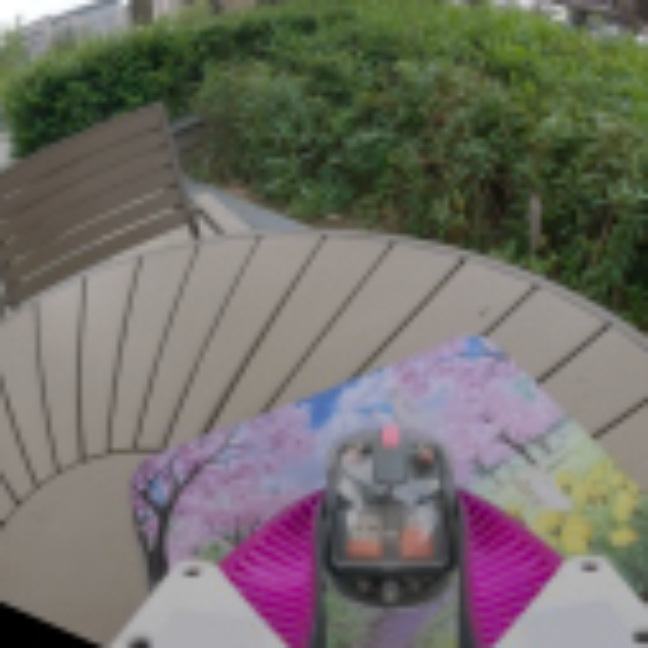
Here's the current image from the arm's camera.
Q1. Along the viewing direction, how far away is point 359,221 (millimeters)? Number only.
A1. 2113

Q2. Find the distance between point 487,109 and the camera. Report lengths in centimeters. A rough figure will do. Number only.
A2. 151

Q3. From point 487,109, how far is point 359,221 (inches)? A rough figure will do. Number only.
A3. 32

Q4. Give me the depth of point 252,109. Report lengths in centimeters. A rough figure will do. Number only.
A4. 223

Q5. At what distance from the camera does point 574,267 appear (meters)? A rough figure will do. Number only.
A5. 1.32

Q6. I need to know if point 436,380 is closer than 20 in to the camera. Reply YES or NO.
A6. YES

